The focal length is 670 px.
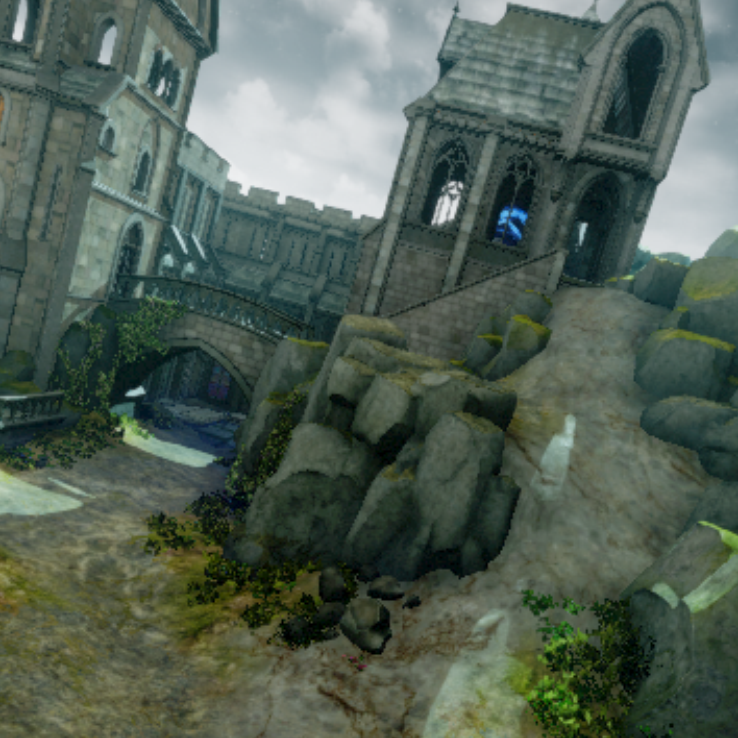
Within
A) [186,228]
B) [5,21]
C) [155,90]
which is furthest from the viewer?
[186,228]

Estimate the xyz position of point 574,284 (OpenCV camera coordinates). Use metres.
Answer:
(8.59, -3.44, 28.58)

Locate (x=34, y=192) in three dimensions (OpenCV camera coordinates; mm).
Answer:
(-13733, -7121, 27449)

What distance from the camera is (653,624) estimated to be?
14.0 m

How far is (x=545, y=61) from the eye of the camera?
32672 millimetres

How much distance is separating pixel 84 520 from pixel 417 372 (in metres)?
11.3

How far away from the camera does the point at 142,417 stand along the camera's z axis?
35369mm

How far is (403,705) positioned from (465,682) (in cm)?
139

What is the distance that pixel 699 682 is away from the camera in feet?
38.1

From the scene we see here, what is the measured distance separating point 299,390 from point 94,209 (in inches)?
472

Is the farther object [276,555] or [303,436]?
[303,436]

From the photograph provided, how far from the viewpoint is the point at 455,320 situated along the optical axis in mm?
29555

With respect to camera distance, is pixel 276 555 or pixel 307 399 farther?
pixel 307 399

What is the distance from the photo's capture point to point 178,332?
100 feet

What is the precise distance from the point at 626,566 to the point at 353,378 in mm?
8759

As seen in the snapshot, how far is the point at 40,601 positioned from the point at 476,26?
114 ft

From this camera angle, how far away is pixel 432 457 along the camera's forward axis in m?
16.8

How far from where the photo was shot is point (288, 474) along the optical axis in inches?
776

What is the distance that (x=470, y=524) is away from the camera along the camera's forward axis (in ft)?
52.8

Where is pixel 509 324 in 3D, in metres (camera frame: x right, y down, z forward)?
(5.59, -1.70, 27.03)

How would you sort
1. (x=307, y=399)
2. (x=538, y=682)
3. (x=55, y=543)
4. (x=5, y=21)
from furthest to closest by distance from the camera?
1. (x=5, y=21)
2. (x=307, y=399)
3. (x=55, y=543)
4. (x=538, y=682)

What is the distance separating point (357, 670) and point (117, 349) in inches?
867

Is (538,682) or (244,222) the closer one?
(538,682)
